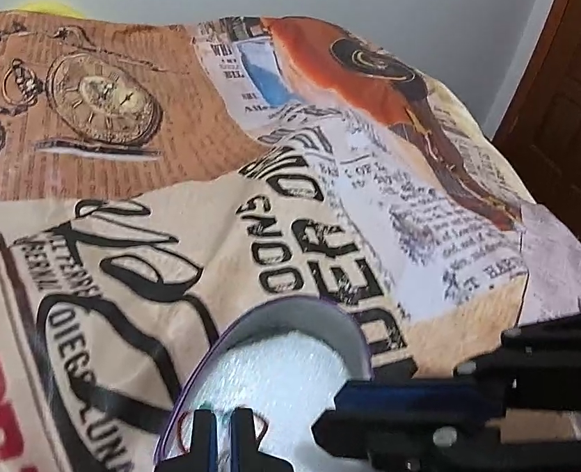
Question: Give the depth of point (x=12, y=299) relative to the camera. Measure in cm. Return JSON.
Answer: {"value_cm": 16.1}

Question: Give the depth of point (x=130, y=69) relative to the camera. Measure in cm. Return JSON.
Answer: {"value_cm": 46.3}

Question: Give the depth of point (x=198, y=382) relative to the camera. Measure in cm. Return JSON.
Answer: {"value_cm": 14.9}

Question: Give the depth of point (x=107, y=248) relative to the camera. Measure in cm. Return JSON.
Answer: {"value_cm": 23.1}

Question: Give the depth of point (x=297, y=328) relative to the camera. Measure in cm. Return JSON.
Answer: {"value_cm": 18.4}

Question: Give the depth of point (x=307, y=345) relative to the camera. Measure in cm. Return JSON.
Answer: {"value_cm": 18.0}

